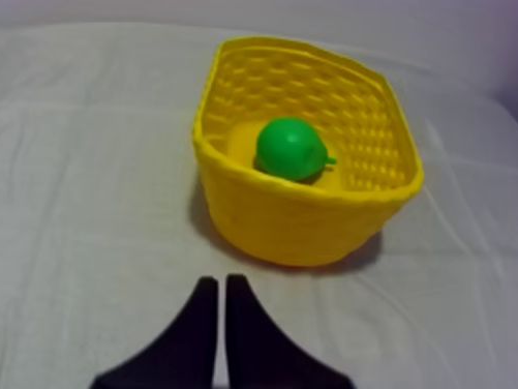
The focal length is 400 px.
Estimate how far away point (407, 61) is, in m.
0.67
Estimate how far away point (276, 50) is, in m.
0.40
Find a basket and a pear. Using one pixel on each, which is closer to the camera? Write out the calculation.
Basket: pixel (292, 222), depth: about 27.4 cm
Pear: pixel (291, 146), depth: about 35.3 cm
Compare the depths: 27.4 < 35.3
Closer to the camera: basket
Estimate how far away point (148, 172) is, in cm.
37.2
